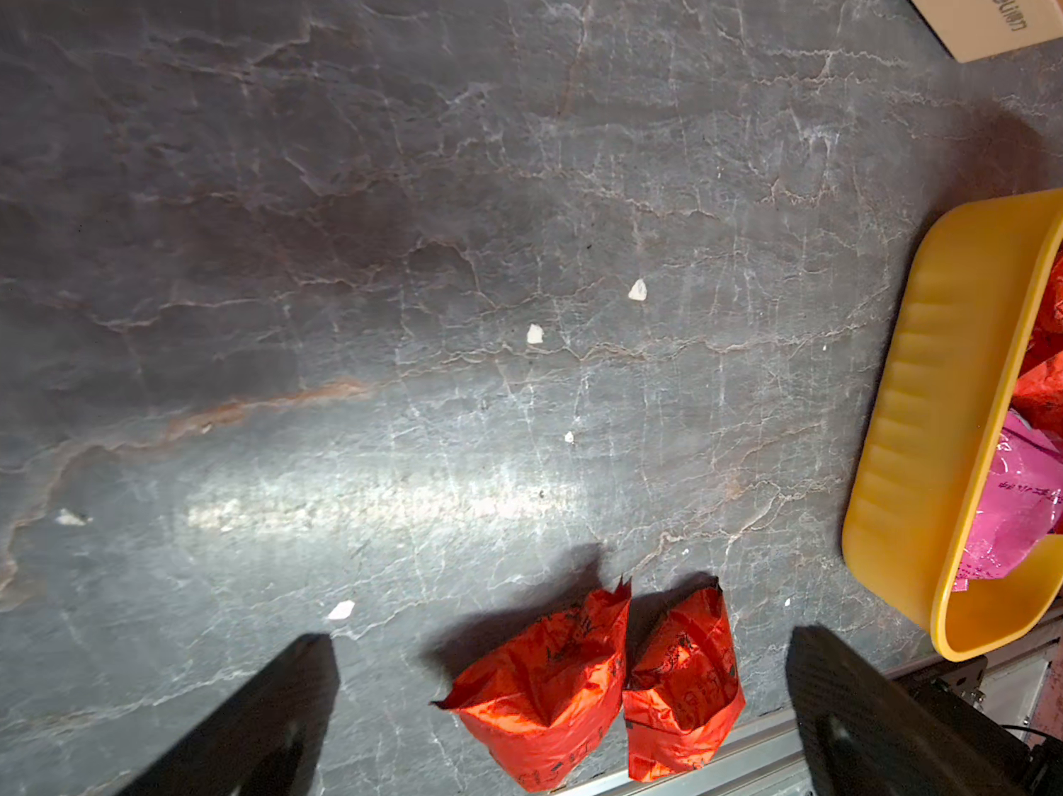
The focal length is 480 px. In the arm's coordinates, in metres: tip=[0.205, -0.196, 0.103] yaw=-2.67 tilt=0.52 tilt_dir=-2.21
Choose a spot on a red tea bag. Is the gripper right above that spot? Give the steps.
Red tea bag: at (683, 691)
Going straight down, the gripper lands at: (447, 470)
Gap right in the image ≈ 0.089 m
Gap up in the image ≈ -0.101 m
Image right, in the arm's axes = (cos(yaw), sin(yaw)) = (cos(-2.67), sin(-2.67)) = (-0.891, -0.454)
Image up, in the arm's axes = (-sin(yaw), cos(yaw)) = (0.454, -0.891)
Move = gap right × image right + gap up × image up = 0.089 × (-0.891, -0.454) + (-0.101) × (0.454, -0.891) = (-0.125, 0.050) m
Target = tip + move = (0.205, -0.196) + (-0.125, 0.050) = (0.080, -0.146) m
Length of the move = √((-0.125)² + 0.050²) = 0.135 m
Lined up (within 0.02 m)? 0.135 ≥ 0.02, so no
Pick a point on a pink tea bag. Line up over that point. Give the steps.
Pink tea bag: at (1032, 482)
Going straight down, the gripper lands at: (447, 470)
Gap right in the image ≈ 0.260 m
Gap up in the image ≈ -0.027 m
Image right, in the arm's axes = (cos(yaw), sin(yaw)) = (cos(-2.67), sin(-2.67)) = (-0.891, -0.454)
Image up, in the arm's axes = (-sin(yaw), cos(yaw)) = (0.454, -0.891)
Move = gap right × image right + gap up × image up = 0.260 × (-0.891, -0.454) + (-0.027) × (0.454, -0.891) = (-0.244, -0.094) m
Target = tip + move = (0.205, -0.196) + (-0.244, -0.094) = (-0.039, -0.290) m
Length of the move = √((-0.244)² + (-0.094)²) = 0.261 m
Lined up already (within 0.02 m)? 0.261 ≥ 0.02, so no
